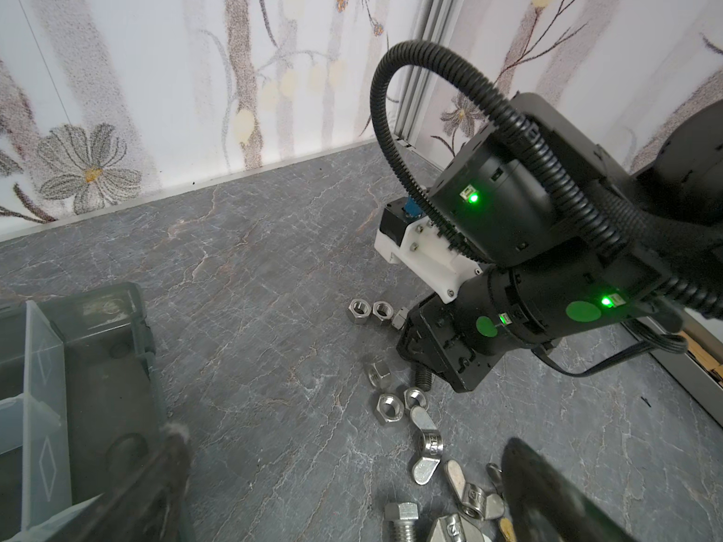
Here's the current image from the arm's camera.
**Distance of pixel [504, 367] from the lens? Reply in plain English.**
Approximately 0.351 metres.

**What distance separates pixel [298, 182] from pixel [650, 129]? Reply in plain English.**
Roughly 0.513 metres in a straight line.

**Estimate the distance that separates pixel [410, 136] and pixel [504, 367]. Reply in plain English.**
approx 0.531 metres

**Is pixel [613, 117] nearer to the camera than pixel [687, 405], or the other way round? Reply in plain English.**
That's pixel [687, 405].

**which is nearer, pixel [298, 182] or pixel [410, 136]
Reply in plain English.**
The closer one is pixel [298, 182].

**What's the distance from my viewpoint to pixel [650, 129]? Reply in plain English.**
I'd estimate 0.472 metres.

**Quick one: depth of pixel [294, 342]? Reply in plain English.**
Maybe 0.303 metres.

